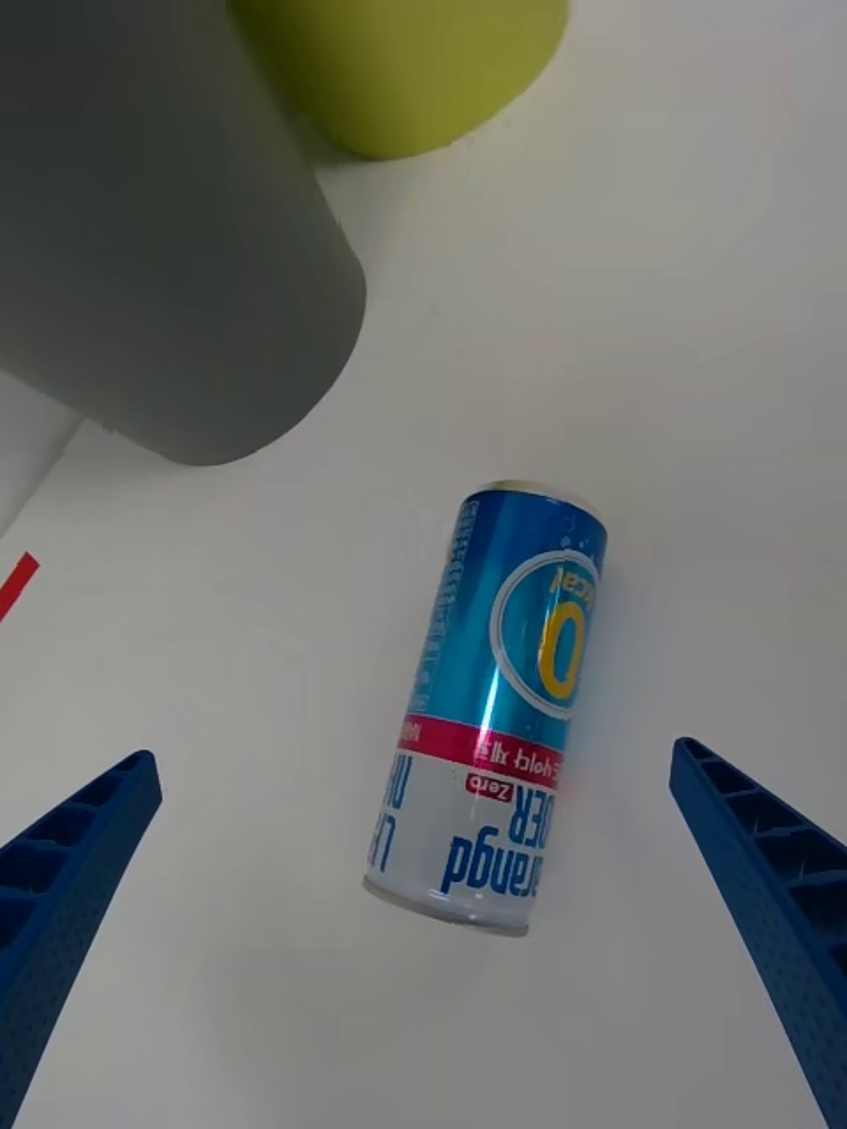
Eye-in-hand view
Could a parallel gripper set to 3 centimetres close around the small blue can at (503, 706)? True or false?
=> false
